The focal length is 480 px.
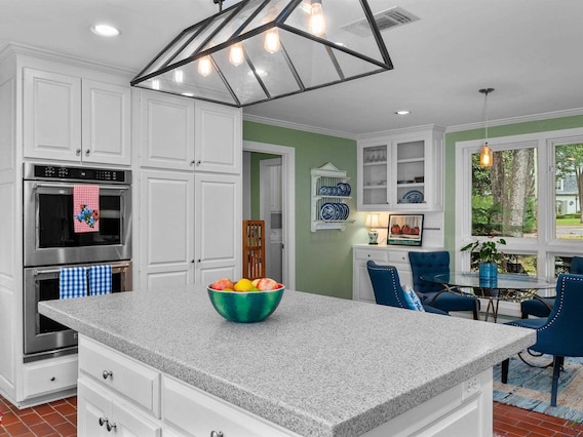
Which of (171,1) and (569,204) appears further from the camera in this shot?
(569,204)

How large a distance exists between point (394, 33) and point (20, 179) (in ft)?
8.55

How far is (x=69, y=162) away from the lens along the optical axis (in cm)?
337

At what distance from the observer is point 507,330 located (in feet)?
5.73

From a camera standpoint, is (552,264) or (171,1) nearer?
(171,1)

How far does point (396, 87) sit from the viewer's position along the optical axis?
429 centimetres

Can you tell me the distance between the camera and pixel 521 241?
18.9 feet

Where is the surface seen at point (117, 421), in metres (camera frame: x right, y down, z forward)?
(-0.64, 0.75, 1.77)

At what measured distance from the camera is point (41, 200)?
10.7ft

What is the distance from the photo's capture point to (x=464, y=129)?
20.1 ft

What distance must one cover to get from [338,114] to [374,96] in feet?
2.75

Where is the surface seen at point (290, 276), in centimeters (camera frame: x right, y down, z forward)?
(-1, 71, 592)

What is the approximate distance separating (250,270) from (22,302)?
8.22 ft

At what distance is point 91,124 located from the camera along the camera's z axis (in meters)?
3.47

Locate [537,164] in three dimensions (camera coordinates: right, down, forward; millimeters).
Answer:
(2829, -621, 5637)

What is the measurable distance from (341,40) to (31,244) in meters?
2.62

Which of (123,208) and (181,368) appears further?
(123,208)

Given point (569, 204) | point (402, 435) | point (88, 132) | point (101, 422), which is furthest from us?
point (569, 204)

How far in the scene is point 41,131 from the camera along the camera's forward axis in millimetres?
3229

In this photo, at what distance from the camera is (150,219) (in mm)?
3777

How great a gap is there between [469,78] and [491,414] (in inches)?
123

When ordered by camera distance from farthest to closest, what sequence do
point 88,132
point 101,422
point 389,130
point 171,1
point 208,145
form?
point 389,130, point 208,145, point 88,132, point 171,1, point 101,422

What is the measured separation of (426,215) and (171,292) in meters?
4.63
